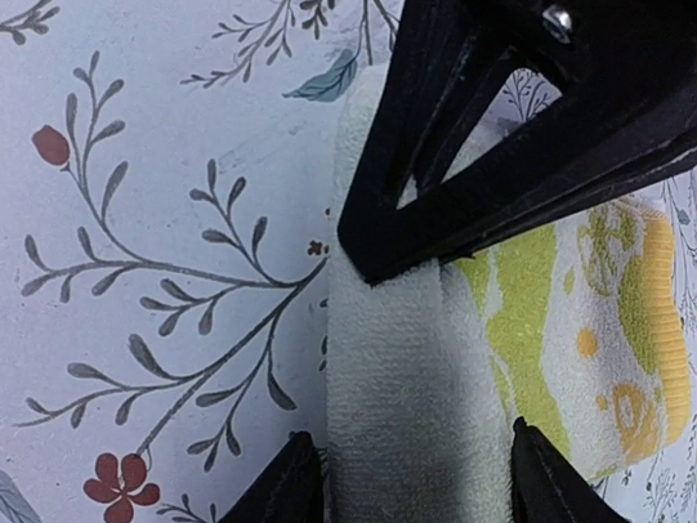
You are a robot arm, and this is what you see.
Query: Would the fingertips end up short of the bright yellow-green terry towel at [572, 295] if the gripper moved forward exactly 3 centimetres?
Result: Yes
Query: Is the bright yellow-green terry towel at [572, 295] farther right than the robot hand?
Result: Yes
